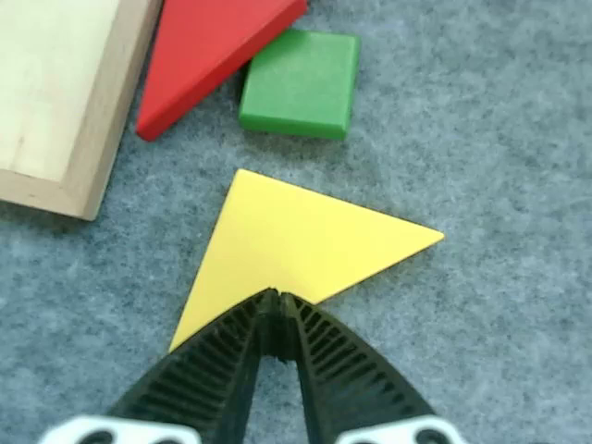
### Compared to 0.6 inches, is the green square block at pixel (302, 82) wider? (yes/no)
yes

